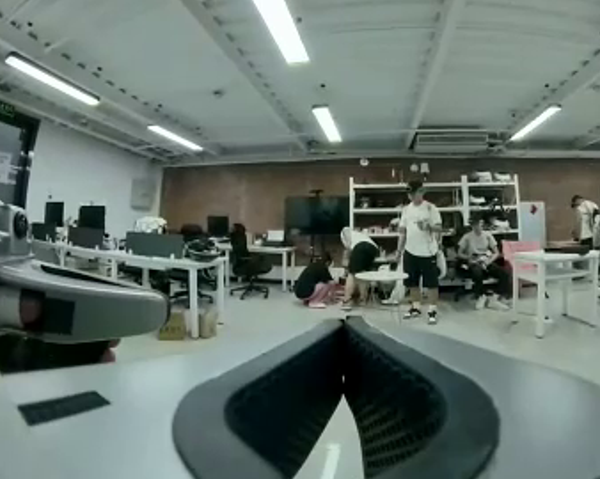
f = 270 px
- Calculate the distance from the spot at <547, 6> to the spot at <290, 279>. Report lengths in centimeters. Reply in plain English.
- The distance of the spot at <547, 6> from the spot at <290, 279> is about 499.9 cm.
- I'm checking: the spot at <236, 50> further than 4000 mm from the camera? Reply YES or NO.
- NO
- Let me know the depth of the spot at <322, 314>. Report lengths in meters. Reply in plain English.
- The range from the camera to the spot at <322, 314> is 3.311 m.
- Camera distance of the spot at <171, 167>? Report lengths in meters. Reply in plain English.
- The spot at <171, 167> sits 5.153 m from the camera.
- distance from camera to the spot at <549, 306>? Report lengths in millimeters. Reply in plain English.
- The spot at <549, 306> appears at a camera distance of 2560 mm.
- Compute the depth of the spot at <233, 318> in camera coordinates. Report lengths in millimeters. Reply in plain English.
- The depth of the spot at <233, 318> is 3215 mm.
